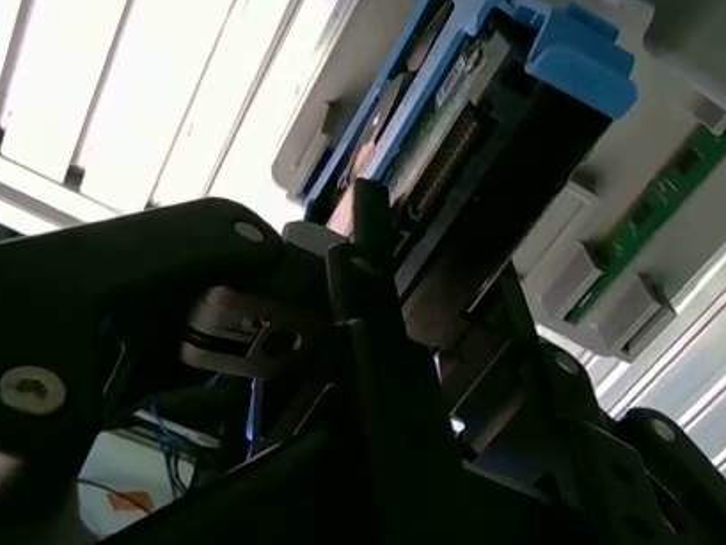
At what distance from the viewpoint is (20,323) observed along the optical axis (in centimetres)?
7.7

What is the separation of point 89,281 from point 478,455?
0.07 m

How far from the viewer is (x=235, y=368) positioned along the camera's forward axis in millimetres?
110

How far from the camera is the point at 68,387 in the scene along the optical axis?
7.3 cm

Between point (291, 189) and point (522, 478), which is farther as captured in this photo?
point (291, 189)

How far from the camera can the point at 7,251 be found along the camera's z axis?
8.7 centimetres

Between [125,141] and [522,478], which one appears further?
[125,141]

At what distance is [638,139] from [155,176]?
0.23 metres

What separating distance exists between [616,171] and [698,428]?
18.0 cm

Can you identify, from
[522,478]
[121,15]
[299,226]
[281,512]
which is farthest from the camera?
[121,15]

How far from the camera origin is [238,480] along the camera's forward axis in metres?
0.08

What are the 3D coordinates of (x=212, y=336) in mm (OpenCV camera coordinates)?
(-23, 10, 109)

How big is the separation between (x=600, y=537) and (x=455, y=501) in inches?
0.79

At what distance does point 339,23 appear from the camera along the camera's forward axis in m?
0.30

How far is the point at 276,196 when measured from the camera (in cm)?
34.5

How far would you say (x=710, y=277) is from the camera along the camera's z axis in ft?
1.17

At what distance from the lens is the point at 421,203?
0.14 m

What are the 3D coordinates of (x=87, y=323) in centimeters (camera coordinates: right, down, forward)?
(-3.2, 0.6, 8.2)

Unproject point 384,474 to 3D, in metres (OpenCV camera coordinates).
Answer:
(0.002, 0.022, 0.075)

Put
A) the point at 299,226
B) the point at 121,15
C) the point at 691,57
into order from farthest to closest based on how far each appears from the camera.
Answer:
the point at 121,15 → the point at 691,57 → the point at 299,226

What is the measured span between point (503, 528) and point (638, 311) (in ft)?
0.92

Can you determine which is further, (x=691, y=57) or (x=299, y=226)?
(x=691, y=57)
